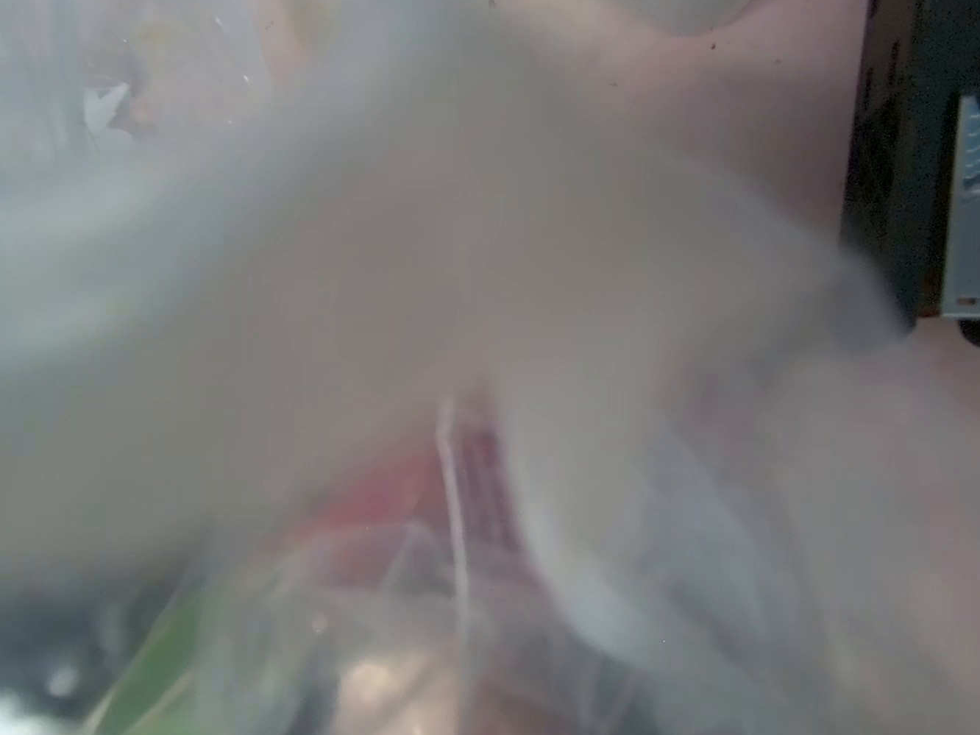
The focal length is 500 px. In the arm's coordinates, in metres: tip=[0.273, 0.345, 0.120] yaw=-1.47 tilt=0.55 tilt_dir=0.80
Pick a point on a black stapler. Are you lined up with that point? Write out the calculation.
Black stapler: pixel (977, 201)
Where the gripper would land: (543, 503)
Error right in the picture ~ 0.111 m
Error up in the picture ~ 0.090 m
Picture right, in the arm's axes = (cos(yaw), sin(yaw)) = (cos(-1.47), sin(-1.47)) = (0.101, -0.995)
Picture up, in the arm's axes = (-sin(yaw), cos(yaw)) = (0.995, 0.101)
Move = error right * picture right + error up * picture up = 0.111 * (0.101, -0.995) + 0.090 * (0.995, 0.101) = (0.101, -0.101) m
New position = tip + move = (0.273, 0.345) + (0.101, -0.101) = (0.374, 0.244) m
Length of the move = sqrt(0.101**2 + (-0.101)**2) = 0.143 m
Lined up (within 0.02 m)? 0.143 >= 0.02, so no
